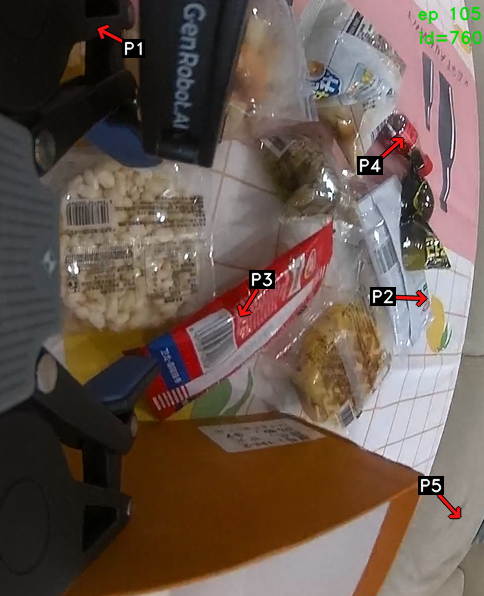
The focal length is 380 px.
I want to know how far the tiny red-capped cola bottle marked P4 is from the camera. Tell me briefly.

About 27 centimetres.

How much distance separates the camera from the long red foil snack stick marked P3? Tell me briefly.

19 centimetres, roughly.

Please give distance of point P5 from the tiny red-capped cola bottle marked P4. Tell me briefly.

My estimate is 69 centimetres.

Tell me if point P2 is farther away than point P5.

no

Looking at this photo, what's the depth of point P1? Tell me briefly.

Roughly 6 centimetres from the viewpoint.

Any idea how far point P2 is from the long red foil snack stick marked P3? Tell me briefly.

roughly 19 centimetres

